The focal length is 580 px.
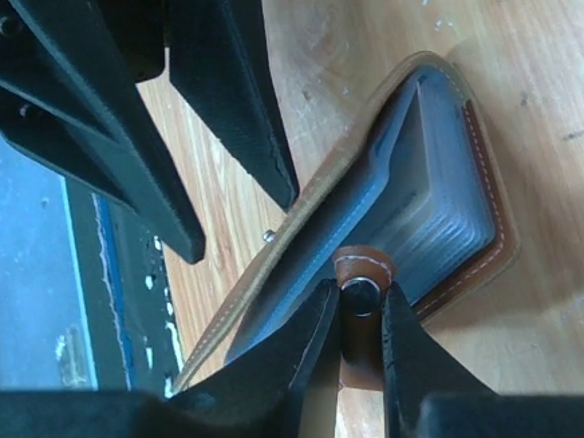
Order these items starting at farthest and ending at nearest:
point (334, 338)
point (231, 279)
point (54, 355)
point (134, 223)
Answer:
point (54, 355)
point (134, 223)
point (231, 279)
point (334, 338)

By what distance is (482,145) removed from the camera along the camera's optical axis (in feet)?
0.513

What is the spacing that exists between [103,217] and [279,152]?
247 millimetres

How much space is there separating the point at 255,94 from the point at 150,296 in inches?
8.10

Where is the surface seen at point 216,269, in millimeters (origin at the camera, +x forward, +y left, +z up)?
(291, 35, -25)

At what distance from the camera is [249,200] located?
26.5 cm

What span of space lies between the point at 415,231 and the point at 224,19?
0.282ft

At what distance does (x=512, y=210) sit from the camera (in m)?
0.157

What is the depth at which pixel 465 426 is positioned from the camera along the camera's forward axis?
3.1cm

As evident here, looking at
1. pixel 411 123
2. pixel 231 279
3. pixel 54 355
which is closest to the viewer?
pixel 411 123

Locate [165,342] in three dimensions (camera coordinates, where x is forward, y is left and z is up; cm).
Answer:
(33.8, 6.9, -6.9)

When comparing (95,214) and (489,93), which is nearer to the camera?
(489,93)

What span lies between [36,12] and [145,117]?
0.033 meters

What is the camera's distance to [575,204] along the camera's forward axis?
0.469 ft

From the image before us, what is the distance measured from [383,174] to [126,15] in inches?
4.20

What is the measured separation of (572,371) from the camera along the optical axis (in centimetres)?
14.5

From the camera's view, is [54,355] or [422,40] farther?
[54,355]

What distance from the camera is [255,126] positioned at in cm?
18.2

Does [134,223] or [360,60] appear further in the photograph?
[134,223]

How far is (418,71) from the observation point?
0.156 metres

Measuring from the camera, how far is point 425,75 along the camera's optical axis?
15.6 centimetres

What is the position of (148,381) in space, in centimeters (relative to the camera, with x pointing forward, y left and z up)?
(35.6, 8.3, -9.5)

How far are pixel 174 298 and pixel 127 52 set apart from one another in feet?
0.510
